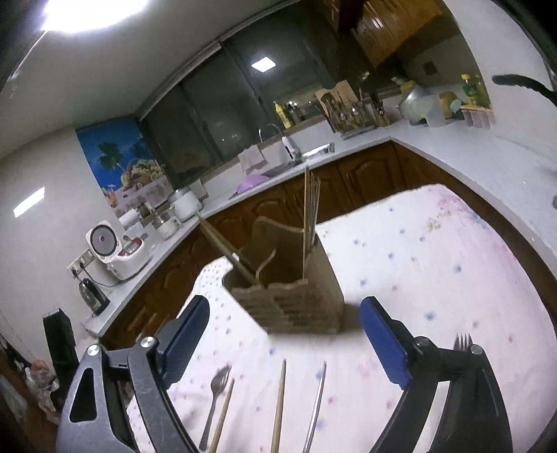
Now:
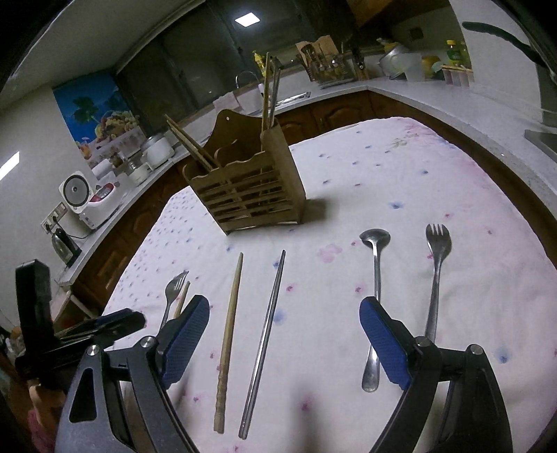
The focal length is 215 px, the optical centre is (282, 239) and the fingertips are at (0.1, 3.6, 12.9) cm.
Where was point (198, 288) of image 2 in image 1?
[243, 387]
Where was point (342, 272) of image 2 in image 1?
[377, 388]
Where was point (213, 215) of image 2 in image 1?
[254, 319]
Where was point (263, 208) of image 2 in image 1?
[304, 321]
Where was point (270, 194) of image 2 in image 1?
[312, 312]
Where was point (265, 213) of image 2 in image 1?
[307, 324]
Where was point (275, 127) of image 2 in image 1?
[316, 244]
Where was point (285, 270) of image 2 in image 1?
[326, 382]
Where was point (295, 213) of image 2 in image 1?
[334, 322]
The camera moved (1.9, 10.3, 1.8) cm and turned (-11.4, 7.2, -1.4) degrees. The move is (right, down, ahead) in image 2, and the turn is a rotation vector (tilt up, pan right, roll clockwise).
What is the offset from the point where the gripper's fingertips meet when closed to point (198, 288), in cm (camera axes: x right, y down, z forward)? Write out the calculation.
Same point in image 1: (243, 387)
Lens distortion: too large to triangulate
Depth by eye ~ 29.0 cm
Right of the camera ~ -12.3 cm
Down from the camera ~ 7.1 cm
From the fingertips = (right, down, depth) - fingertips = (-12.3, 7.1, 29.0) - (0.1, 3.6, 12.9) = (-12.4, 3.5, 16.1) cm
Would closing now pinch that exact spot? no
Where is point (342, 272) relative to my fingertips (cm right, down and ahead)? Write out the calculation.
Same point in image 1: (377, 388)
Lens distortion: too large to triangulate
Depth by eye ~ 21.9 cm
Right of the camera ~ 6.2 cm
Down from the camera ~ 3.5 cm
From the fingertips = (right, down, depth) - fingertips = (6.2, 3.5, 21.9) - (0.1, 3.6, 12.9) = (6.1, -0.1, 9.0) cm
Would closing now pinch that exact spot? no
